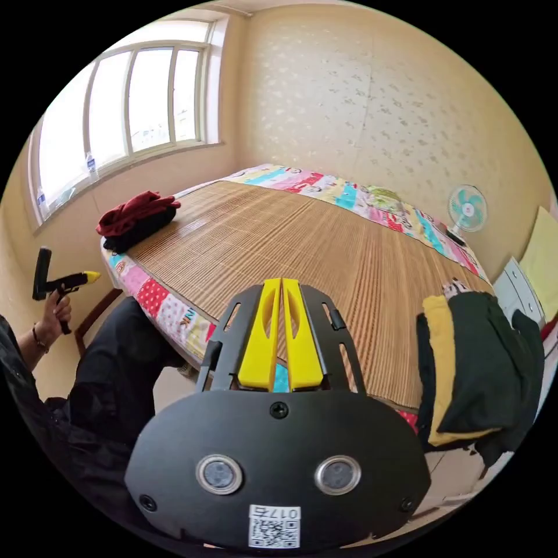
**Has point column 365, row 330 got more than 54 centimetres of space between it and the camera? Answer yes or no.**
No

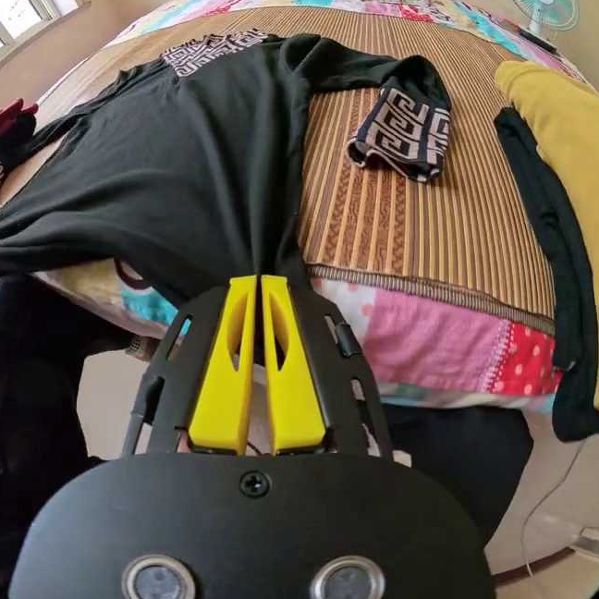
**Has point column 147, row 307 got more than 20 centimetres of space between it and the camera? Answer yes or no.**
Yes

